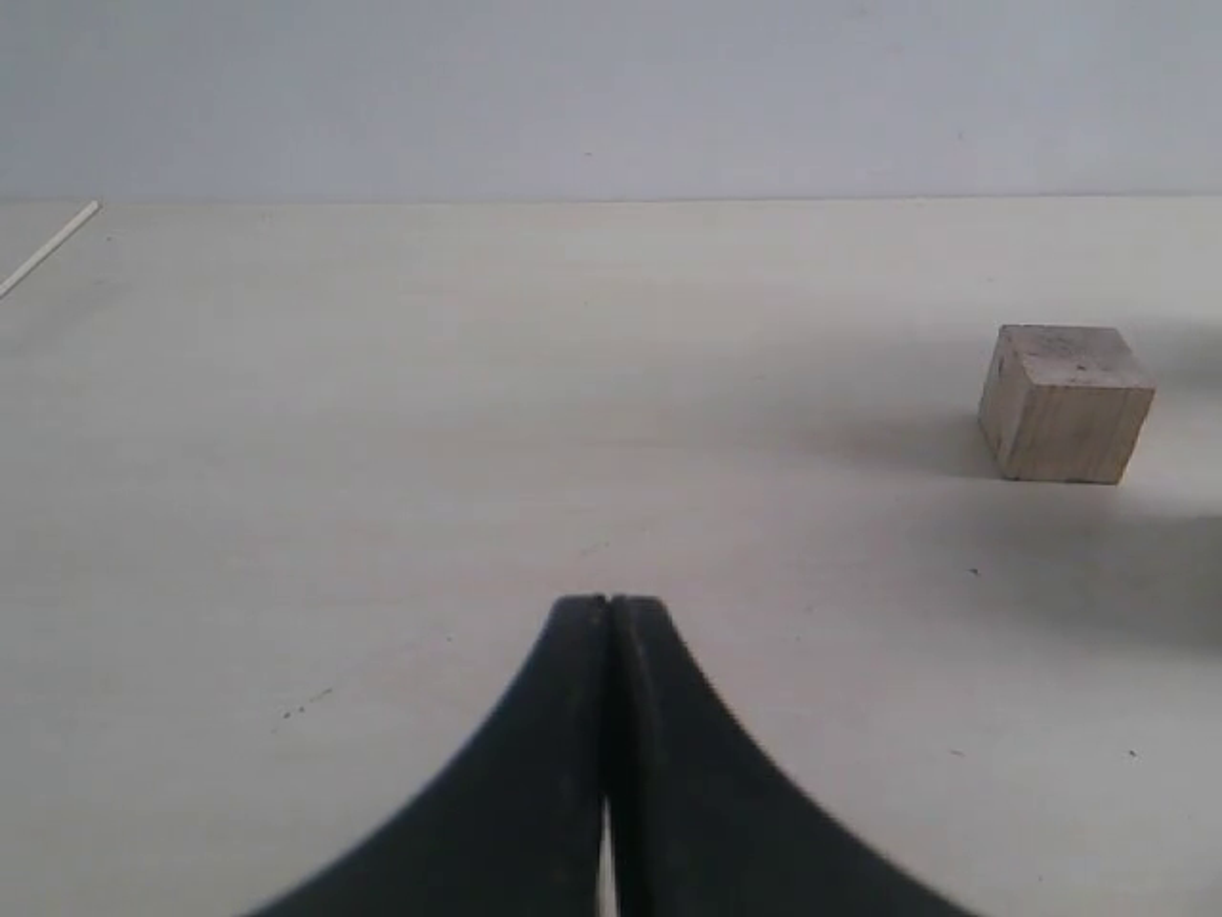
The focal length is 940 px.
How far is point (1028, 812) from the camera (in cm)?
28.6
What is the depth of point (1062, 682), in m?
0.325
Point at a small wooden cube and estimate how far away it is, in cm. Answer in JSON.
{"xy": [1066, 396], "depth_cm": 38.4}
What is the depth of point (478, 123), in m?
0.631
